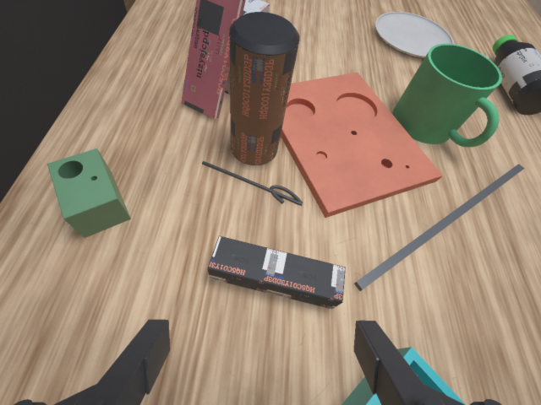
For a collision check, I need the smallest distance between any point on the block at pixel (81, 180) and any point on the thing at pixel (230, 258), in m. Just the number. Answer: 0.087
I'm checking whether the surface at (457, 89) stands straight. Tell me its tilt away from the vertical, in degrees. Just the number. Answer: 1
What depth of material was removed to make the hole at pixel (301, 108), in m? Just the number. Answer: 0.009
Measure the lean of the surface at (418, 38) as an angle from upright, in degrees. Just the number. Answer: 90
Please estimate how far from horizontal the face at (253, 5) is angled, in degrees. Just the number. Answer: 0
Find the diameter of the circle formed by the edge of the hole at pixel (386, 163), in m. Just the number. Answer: 0.013
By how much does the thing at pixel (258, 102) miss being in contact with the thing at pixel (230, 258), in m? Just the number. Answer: 0.098
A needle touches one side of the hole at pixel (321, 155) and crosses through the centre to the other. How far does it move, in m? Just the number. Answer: 0.013
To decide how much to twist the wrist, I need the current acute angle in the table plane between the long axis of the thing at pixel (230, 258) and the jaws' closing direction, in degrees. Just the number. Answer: 12
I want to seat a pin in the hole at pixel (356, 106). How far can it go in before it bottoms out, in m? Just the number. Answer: 0.007
